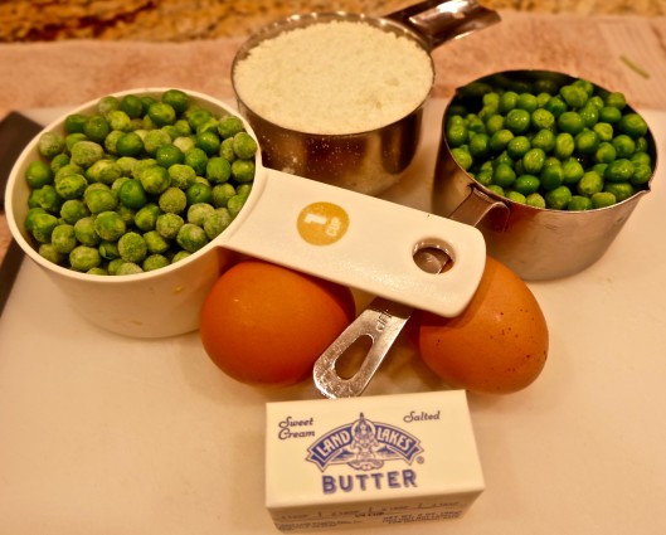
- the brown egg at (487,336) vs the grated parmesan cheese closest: the brown egg
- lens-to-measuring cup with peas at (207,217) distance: 30.3 cm
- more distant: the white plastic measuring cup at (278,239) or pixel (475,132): pixel (475,132)
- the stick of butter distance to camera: 26.8 cm
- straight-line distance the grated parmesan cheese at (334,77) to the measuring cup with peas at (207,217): 9.0 cm
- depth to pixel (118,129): 32.3 cm
